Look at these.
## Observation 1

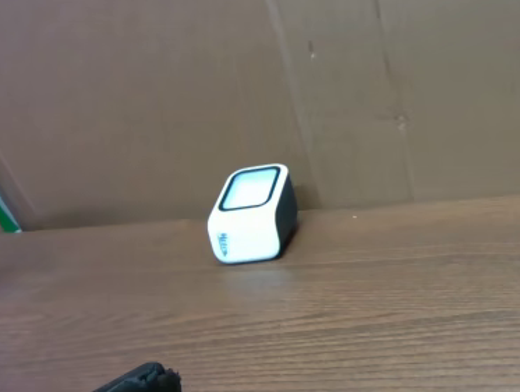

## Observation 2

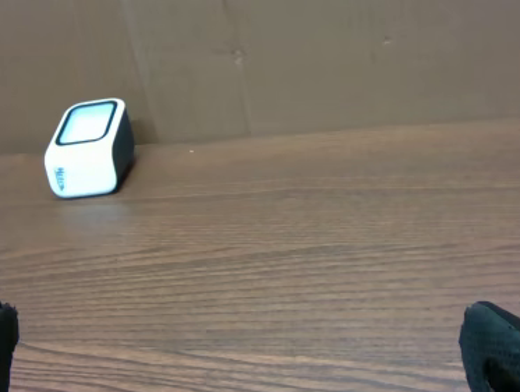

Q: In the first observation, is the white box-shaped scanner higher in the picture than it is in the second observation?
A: No.
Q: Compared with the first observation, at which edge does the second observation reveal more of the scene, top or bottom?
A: Bottom.
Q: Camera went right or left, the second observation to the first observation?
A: Left.
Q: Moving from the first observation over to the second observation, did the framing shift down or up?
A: Down.
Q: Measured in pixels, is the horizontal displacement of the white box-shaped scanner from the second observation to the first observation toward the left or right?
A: Right.
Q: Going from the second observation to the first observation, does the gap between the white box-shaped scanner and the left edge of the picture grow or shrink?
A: Grow.
